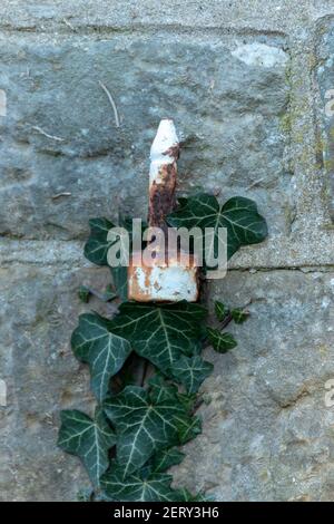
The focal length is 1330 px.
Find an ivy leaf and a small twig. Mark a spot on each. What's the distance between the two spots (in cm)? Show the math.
Ivy leaf: at (223, 217), depth ≈ 95.3 cm
Small twig: at (111, 103), depth ≈ 97.0 cm
Offset across the image ≈ 11.7 cm
Depth offset = 97.0 − 95.3 = 1.7 cm
Distance = √(offset across the image² + depth offset²) = √(11.7² + 1.7²) = 11.8 cm
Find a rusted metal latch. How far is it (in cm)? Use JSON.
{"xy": [161, 201], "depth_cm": 92.3}
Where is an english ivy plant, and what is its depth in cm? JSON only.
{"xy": [163, 361], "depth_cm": 94.1}
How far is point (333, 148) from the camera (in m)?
0.97
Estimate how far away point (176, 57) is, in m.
0.97
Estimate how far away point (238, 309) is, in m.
0.96
